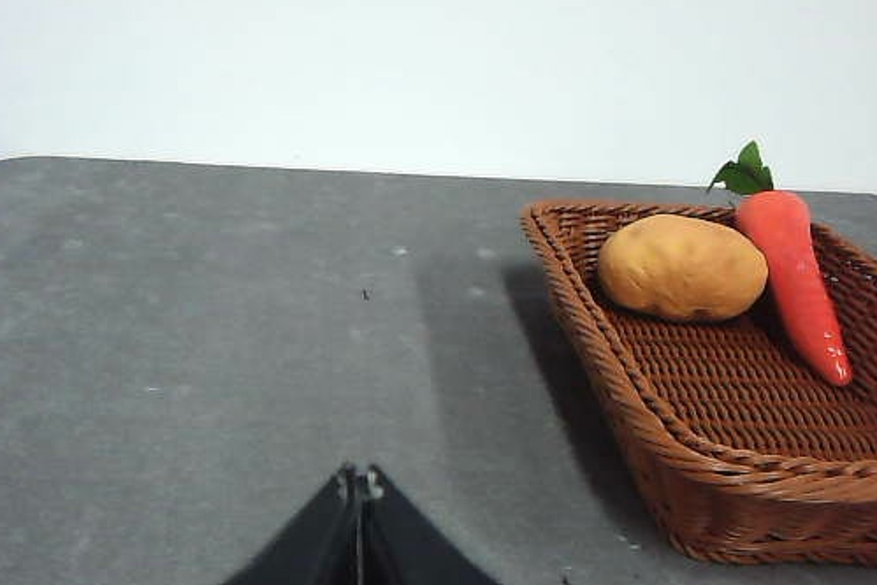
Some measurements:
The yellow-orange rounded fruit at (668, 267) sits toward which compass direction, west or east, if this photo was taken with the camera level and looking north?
East.

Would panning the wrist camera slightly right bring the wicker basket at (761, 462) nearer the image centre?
Yes.

